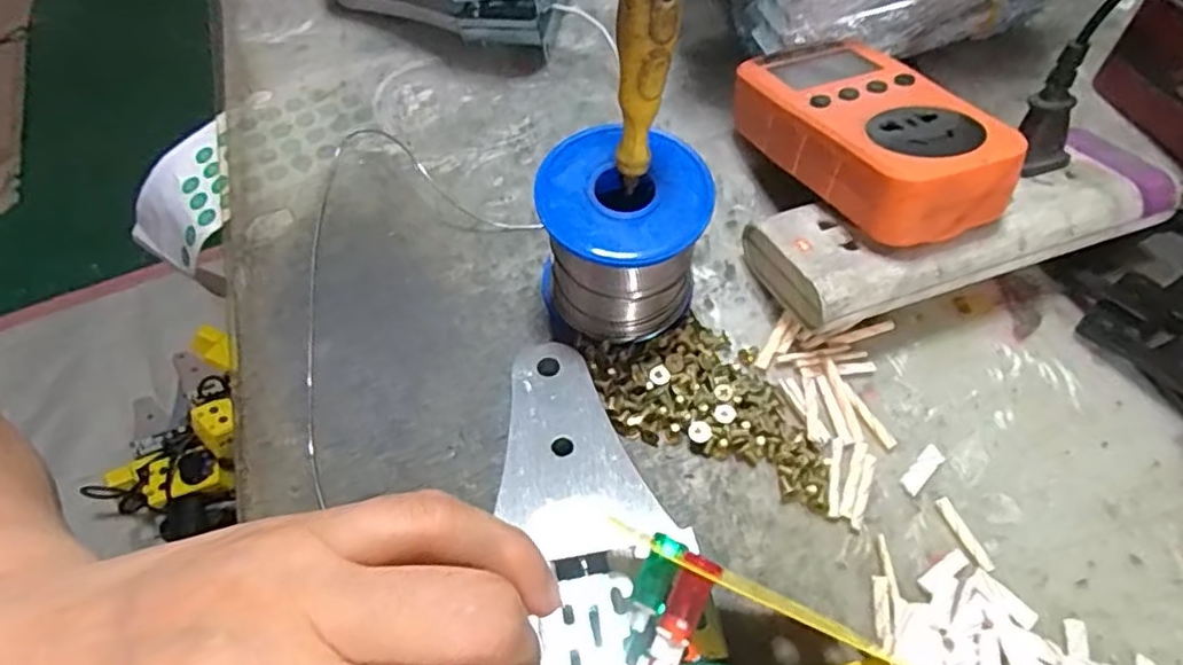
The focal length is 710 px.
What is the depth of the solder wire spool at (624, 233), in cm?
28.5
